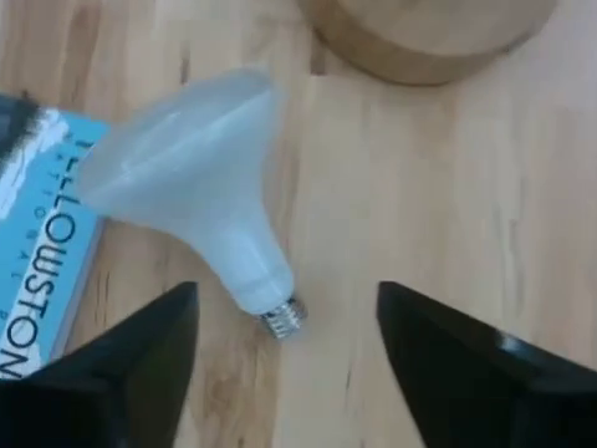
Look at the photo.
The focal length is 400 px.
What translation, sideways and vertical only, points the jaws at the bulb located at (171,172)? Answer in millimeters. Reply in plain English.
You'd go 37mm left and 26mm up.
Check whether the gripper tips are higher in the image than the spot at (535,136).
No.
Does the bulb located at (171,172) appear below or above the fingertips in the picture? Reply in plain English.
In the picture, the bulb located at (171,172) is above the fingertips.
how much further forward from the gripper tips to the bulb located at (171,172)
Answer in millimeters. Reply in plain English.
Close to 34mm.
